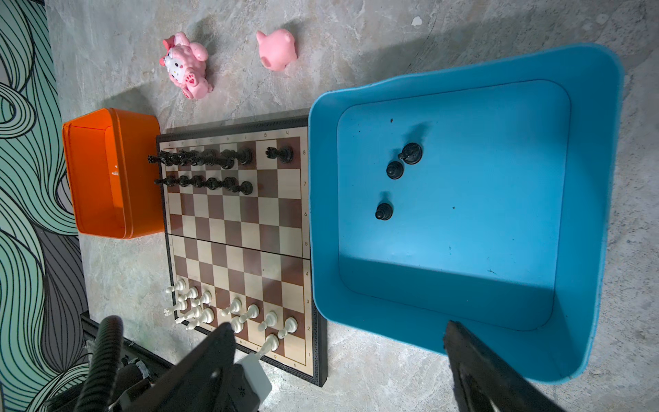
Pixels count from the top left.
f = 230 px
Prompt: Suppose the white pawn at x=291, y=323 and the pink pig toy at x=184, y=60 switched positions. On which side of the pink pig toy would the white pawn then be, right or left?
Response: Left

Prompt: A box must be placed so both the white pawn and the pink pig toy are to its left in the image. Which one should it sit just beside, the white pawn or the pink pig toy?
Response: The white pawn

